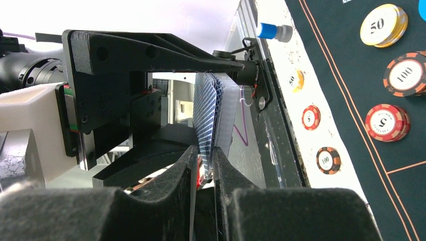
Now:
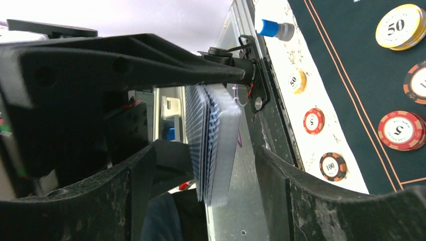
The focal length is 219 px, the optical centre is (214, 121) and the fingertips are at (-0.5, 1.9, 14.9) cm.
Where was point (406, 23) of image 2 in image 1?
[385, 21]
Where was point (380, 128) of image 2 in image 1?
[366, 121]
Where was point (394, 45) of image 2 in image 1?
[376, 43]
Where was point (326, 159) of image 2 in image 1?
[322, 154]
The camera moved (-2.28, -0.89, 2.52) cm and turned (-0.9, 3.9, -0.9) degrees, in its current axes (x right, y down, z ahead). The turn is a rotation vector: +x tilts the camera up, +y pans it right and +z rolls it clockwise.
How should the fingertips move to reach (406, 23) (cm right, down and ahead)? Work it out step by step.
In image 1: (385, 21)
Lens distortion: small
Corrected for the turn = (385, 21) rotated by (0.9, -3.9, 0.9) degrees = (365, 24)
Shift in x = 365 - 406 = -41 px
Pixels from centre = 365 - 214 = 151 px
Depth = (focal length * move right - pixels from centre * move ahead) / shift = (219 * (-2.28) - 151 * 2.52) / (-41) = (-499.32 - 380.52) / (-41) = -879.84 / (-41) = 21.5 cm
Right of the camera ~ 19.1 cm
Down from the camera ~ -9.8 cm
From the fingertips = (right, down, depth) - fingertips = (19.1, -9.8, 21.5) - (-0.5, 1.9, 14.9) = (19.6, -11.7, 6.6) cm
Is that point where the fingertips would close? no
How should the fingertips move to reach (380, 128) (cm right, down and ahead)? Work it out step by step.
In image 1: (366, 121)
Lens distortion: small
Corrected for the turn = (366, 121) rotated by (0.9, -3.9, 0.9) degrees = (345, 120)
Shift in x = 345 - 380 = -35 px
Pixels from centre = 345 - 214 = 131 px
Depth = (focal length * move right - pixels from centre * move ahead) / shift = (219 * (-2.28) - 131 * 2.52) / (-35) = (-499.32 - 330.12) / (-35) = -829.44 / (-35) = 23.7 cm
Right of the camera ~ 18.2 cm
Down from the camera ~ 0.8 cm
From the fingertips = (right, down, depth) - fingertips = (18.2, 0.8, 23.7) - (-0.5, 1.9, 14.9) = (18.7, -1.1, 8.8) cm
Is that point where the fingertips would close? no
